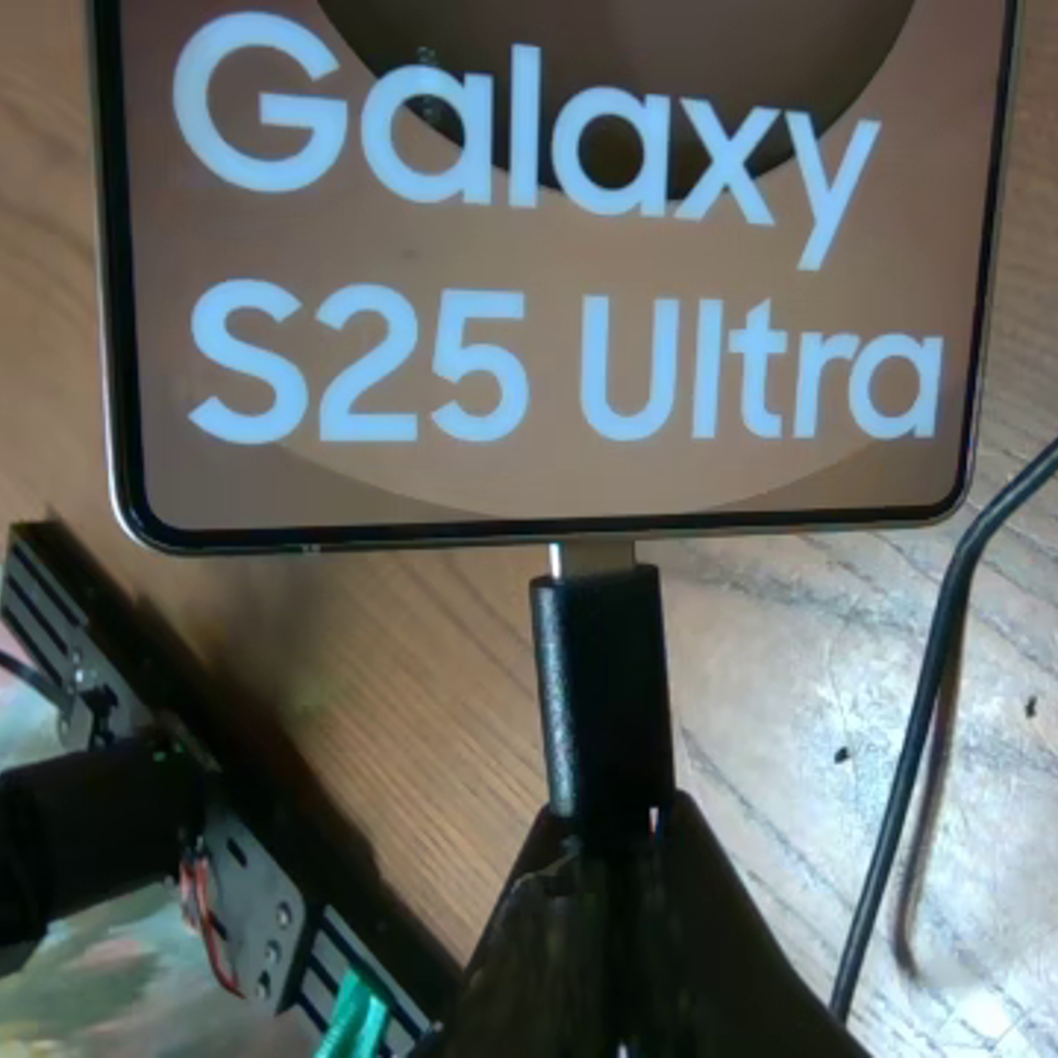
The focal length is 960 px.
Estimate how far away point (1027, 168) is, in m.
0.210
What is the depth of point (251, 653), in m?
0.405
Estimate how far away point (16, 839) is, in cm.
33.3
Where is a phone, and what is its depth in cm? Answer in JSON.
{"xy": [548, 254], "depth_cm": 7.5}
